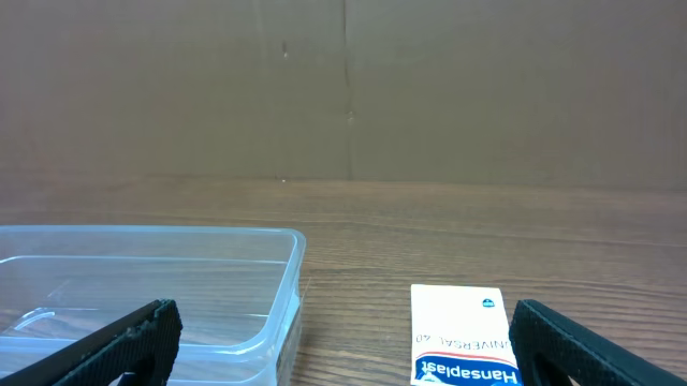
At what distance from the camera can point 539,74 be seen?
0.52m

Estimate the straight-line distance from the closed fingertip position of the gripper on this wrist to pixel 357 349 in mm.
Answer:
239

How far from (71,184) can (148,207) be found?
0.25 m

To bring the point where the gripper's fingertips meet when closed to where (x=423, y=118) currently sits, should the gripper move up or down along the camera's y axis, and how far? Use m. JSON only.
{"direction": "up", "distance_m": 0.156}

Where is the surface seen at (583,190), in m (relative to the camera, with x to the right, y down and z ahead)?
(0.395, -0.002, 0.561)

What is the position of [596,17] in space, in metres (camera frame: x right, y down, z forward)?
(0.350, -0.238, 0.472)

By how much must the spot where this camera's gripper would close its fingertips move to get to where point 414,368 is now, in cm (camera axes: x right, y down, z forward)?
(5.3, 9.2, 15.3)

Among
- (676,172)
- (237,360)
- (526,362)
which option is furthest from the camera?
(676,172)

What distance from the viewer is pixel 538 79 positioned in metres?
0.52

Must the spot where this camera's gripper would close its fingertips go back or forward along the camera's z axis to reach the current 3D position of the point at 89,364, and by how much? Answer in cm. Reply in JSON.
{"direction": "back", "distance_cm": 3.1}

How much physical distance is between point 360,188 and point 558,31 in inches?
14.72

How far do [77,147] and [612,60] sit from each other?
97.1cm

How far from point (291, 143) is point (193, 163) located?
0.697 feet

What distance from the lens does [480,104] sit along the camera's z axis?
549 mm

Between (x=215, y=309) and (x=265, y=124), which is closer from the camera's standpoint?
(x=215, y=309)

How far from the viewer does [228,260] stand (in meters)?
0.32

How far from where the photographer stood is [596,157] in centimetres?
55.1

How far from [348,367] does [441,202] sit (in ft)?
1.08

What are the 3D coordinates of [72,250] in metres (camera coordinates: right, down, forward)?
(-0.259, 0.057, 0.333)

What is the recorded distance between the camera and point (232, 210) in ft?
1.84

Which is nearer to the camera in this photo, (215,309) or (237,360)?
(237,360)

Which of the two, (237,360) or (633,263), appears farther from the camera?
(633,263)

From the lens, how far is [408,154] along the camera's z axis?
1.991 feet

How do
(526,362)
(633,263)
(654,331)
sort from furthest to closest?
1. (633,263)
2. (654,331)
3. (526,362)

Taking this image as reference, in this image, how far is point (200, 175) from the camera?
2.297 ft

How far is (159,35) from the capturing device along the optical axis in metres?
0.59

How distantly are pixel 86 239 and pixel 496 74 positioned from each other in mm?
564
